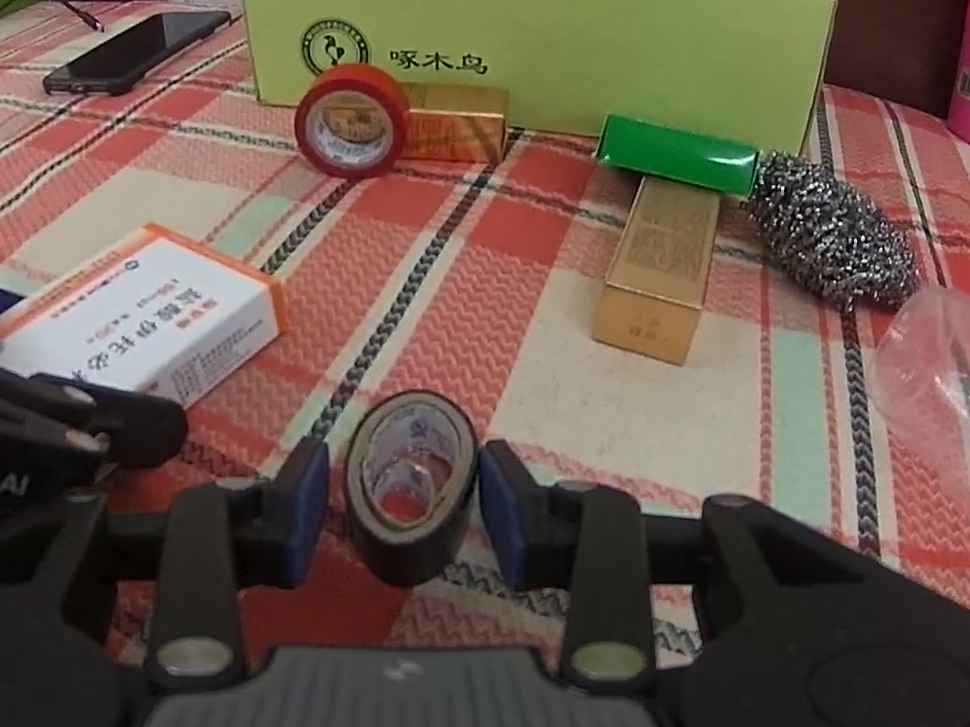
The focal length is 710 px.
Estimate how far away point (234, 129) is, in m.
0.339
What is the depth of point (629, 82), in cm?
29.7
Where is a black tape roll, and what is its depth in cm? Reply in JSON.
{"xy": [410, 486], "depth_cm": 14.1}
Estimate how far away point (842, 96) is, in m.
0.367
